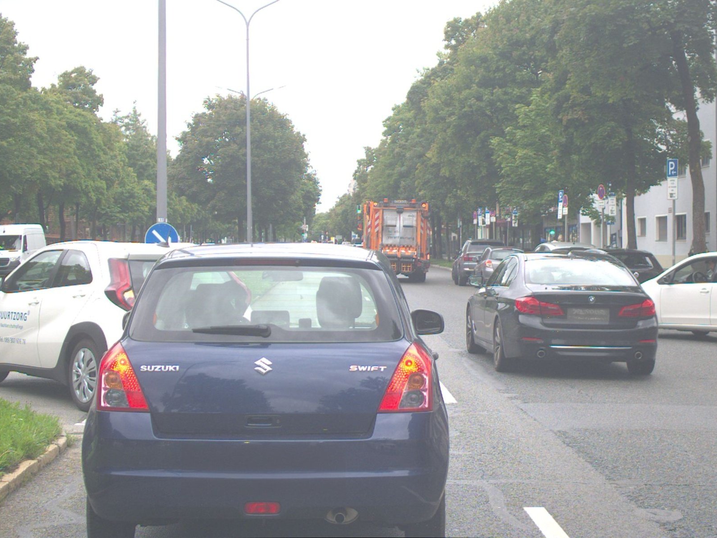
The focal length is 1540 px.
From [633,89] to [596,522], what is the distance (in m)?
29.0

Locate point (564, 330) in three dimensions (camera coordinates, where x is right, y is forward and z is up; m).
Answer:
(2.25, 16.75, -0.67)

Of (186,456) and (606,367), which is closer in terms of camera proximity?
(186,456)

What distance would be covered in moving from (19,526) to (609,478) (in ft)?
13.1

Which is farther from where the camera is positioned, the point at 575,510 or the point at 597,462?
the point at 597,462

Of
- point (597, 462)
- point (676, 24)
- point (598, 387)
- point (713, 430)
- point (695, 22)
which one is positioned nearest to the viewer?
point (597, 462)

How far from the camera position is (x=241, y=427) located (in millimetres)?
6666

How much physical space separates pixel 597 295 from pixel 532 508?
8031 millimetres

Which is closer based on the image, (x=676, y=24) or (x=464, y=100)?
(x=676, y=24)

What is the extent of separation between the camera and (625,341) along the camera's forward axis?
16.7 meters

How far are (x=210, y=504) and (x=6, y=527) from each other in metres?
2.03

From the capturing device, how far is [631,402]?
49.8ft

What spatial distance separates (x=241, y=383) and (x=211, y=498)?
515mm

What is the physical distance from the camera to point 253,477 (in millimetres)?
6654

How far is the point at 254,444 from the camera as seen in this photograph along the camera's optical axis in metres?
6.55

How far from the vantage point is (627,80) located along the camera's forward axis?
119ft

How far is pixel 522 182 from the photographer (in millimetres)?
54548

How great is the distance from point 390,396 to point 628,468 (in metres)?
4.26

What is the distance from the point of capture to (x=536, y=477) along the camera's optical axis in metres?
10.1

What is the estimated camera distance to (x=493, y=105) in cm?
5862

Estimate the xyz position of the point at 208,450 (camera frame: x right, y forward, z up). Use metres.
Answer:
(-0.65, 6.66, -0.78)

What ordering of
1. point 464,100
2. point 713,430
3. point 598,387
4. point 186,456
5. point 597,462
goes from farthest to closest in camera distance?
point 464,100, point 598,387, point 713,430, point 597,462, point 186,456

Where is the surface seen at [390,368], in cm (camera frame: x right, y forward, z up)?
(14, 678, -44)
